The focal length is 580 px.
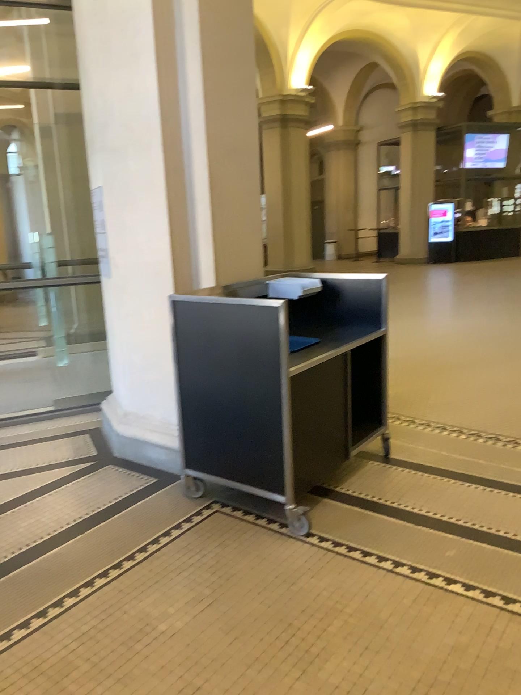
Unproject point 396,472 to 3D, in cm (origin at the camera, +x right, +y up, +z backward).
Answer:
(84, -81, -355)

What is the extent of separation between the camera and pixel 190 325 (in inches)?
119

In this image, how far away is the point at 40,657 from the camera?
7.05 ft

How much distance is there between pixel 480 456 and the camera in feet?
12.1

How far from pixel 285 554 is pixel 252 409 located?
27.8 inches

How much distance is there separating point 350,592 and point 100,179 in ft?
9.34

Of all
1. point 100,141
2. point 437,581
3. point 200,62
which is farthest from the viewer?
point 100,141

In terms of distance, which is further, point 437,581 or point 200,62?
point 200,62

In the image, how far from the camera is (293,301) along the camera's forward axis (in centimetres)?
381

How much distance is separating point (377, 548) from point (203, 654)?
101 cm

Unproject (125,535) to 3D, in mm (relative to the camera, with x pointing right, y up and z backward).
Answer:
(-690, -1000, -2963)

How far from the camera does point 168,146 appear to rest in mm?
3461

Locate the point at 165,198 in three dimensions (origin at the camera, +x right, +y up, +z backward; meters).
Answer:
(-0.57, 0.85, -3.48)

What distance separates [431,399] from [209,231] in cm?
244

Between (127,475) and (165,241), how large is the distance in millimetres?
1498

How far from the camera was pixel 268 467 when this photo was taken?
116 inches

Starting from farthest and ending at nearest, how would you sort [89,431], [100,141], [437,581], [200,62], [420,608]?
[89,431] → [100,141] → [200,62] → [437,581] → [420,608]

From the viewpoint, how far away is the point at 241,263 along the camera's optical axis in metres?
3.82

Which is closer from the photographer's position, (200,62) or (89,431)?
(200,62)

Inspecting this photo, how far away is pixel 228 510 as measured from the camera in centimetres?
316

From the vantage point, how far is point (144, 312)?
3.74 metres

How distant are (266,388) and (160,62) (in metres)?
2.04

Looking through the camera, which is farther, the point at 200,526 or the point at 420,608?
the point at 200,526
